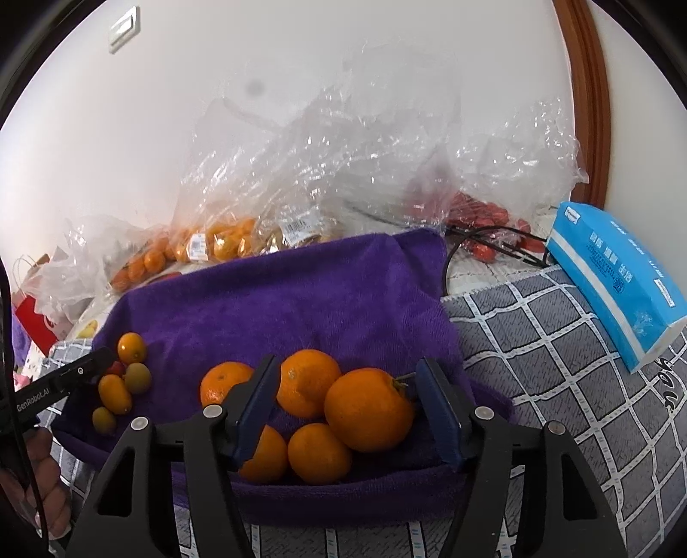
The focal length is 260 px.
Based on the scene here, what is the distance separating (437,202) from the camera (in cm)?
24.2

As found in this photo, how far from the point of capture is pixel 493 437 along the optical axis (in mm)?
57

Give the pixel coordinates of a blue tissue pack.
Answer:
(618, 275)

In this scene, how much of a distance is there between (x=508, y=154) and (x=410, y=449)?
344 mm

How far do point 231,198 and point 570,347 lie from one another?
0.40 metres

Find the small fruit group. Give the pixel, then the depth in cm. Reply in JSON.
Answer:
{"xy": [129, 378], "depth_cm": 15.5}

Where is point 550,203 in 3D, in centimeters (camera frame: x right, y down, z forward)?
(29.5, -13.1, 28.9)

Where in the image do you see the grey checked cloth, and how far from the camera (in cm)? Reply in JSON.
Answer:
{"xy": [537, 344], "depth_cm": 15.2}

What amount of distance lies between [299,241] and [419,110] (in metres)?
0.18

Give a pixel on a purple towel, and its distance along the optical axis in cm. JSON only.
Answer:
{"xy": [300, 296], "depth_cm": 23.3}

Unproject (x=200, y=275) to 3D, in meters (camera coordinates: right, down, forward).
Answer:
(-0.156, -0.018, 0.247)

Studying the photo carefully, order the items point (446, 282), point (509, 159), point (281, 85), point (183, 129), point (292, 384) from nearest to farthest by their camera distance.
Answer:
1. point (292, 384)
2. point (446, 282)
3. point (509, 159)
4. point (281, 85)
5. point (183, 129)

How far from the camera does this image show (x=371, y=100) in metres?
0.18

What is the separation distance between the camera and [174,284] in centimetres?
24.7

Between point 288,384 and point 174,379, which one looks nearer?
point 288,384

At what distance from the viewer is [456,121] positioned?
6.91 inches

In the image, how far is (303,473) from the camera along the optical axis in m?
0.10

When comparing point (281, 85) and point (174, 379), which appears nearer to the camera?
point (174, 379)

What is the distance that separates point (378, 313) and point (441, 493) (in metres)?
0.14

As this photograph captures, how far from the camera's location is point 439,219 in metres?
0.25

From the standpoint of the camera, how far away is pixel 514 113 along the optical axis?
27.9 centimetres
